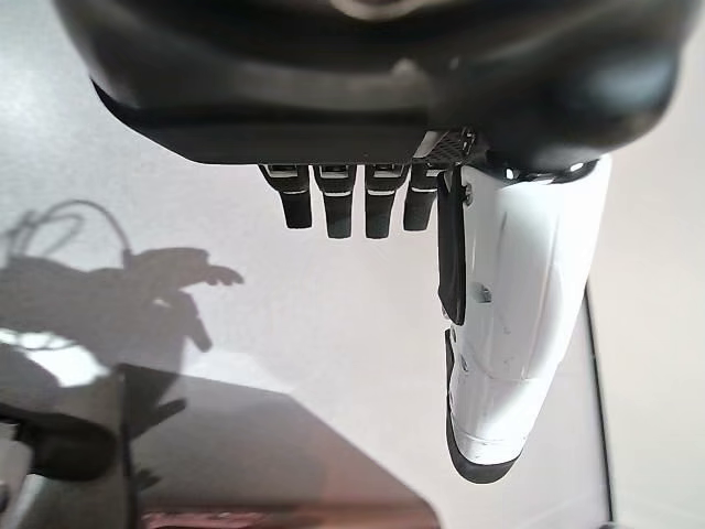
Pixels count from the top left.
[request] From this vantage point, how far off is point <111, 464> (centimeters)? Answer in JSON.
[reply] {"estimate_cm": 43.5}
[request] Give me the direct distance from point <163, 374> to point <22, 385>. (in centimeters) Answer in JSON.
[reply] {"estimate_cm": 14.3}
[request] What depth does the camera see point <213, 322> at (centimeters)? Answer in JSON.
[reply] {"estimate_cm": 53.2}
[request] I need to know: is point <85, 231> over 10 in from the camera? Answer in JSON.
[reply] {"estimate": true}
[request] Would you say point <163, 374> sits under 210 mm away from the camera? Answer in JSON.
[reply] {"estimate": false}
